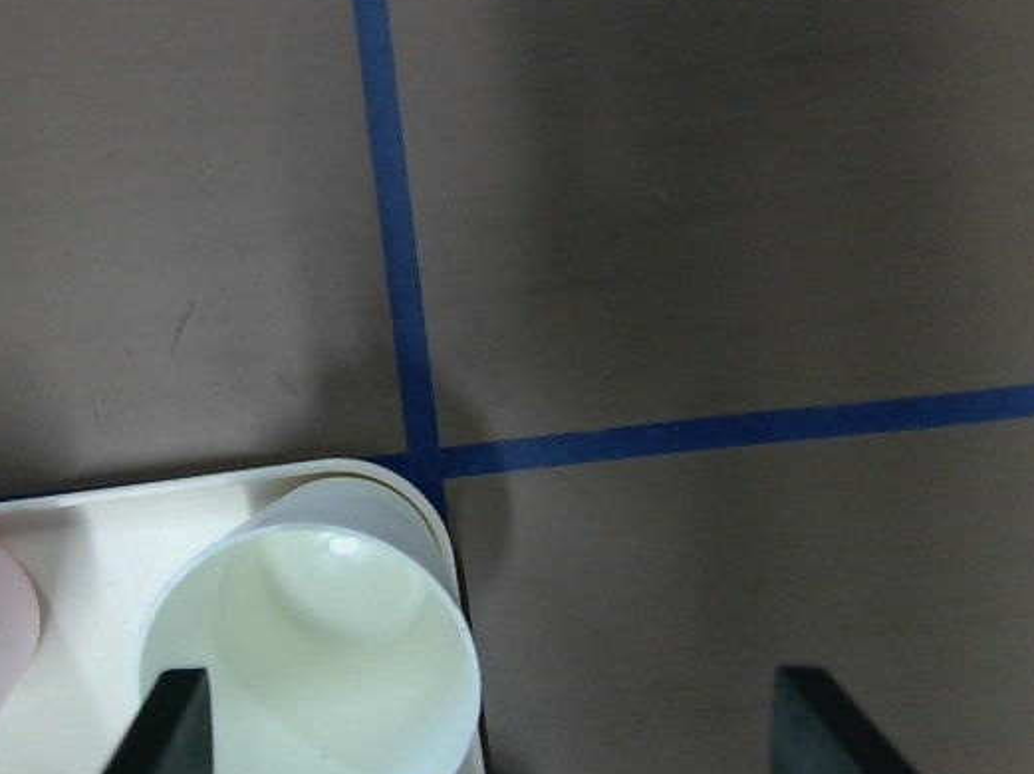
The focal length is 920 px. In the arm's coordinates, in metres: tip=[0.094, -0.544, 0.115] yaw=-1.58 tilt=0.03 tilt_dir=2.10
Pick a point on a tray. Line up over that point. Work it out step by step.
Tray: at (100, 550)
Spot straight below the gripper: (480, 502)
Gap right in the image ≈ -0.114 m
Gap up in the image ≈ -0.013 m
Image right, in the arm's axes = (cos(yaw), sin(yaw)) = (cos(-1.58), sin(-1.58)) = (-0.009, -1.000)
Image up, in the arm's axes = (-sin(yaw), cos(yaw)) = (1.000, -0.009)
Move = gap right × image right + gap up × image up = -0.114 × (-0.009, -1.000) + (-0.013) × (1.000, -0.009) = (-0.012, 0.114) m
Goal = tip + move = (0.094, -0.544) + (-0.012, 0.114) = (0.082, -0.430) m
Length of the move = √((-0.012)² + 0.114²) = 0.115 m
Already lined up (within 0.02 m)? 0.115 ≥ 0.02, so no
